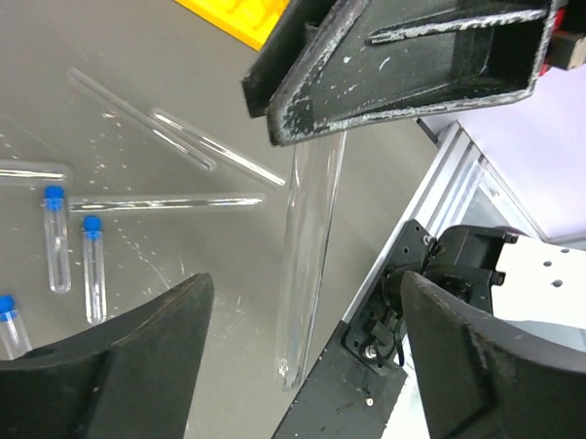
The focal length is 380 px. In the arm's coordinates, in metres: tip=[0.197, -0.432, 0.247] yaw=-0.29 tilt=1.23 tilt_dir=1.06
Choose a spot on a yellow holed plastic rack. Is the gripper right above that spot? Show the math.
Yellow holed plastic rack: at (249, 19)
Going straight down, the gripper lands at: (178, 320)
Gap right in the image ≈ 0.042 m
Gap up in the image ≈ 0.333 m
Image right, in the arm's axes = (cos(yaw), sin(yaw)) = (cos(-0.29), sin(-0.29)) = (0.958, -0.286)
Image up, in the arm's axes = (-sin(yaw), cos(yaw)) = (0.286, 0.958)
Move = gap right · image right + gap up · image up = 0.042 · (0.958, -0.286) + 0.333 · (0.286, 0.958) = (0.135, 0.307) m
New position = tip + move = (0.197, -0.432) + (0.135, 0.307) = (0.332, -0.125) m
Distance to move = √(0.135² + 0.307²) = 0.335 m
Lined up (within 0.02 m)? 0.335 ≥ 0.02, so no
